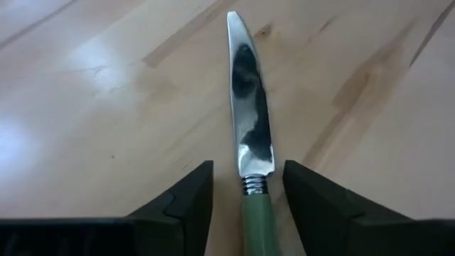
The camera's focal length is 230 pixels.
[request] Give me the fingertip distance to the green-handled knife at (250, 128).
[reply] ~0.020 meters
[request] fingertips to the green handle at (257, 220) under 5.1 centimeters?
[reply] yes
